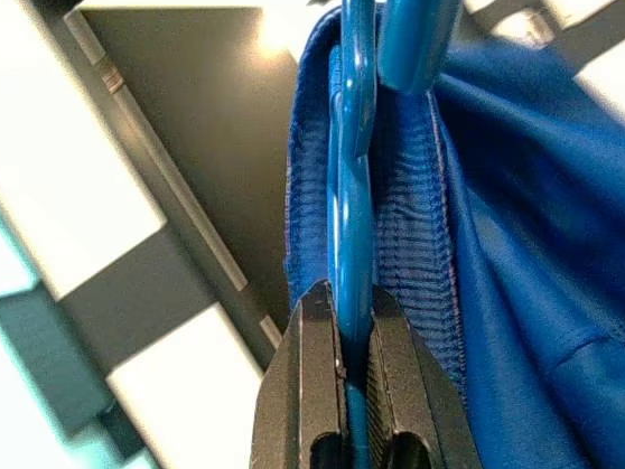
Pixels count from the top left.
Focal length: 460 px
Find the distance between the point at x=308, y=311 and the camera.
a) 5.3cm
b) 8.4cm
b) 8.4cm
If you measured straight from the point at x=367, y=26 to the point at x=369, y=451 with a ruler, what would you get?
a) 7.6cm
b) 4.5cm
a) 7.6cm
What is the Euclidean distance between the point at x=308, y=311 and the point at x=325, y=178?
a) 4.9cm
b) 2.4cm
a) 4.9cm
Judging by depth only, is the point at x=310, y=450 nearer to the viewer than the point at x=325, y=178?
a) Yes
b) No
a) Yes
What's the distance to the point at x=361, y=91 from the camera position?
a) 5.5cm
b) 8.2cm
b) 8.2cm
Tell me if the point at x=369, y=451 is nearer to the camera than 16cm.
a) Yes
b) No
a) Yes
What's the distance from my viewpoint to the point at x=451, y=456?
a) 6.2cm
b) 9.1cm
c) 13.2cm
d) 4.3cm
a) 6.2cm
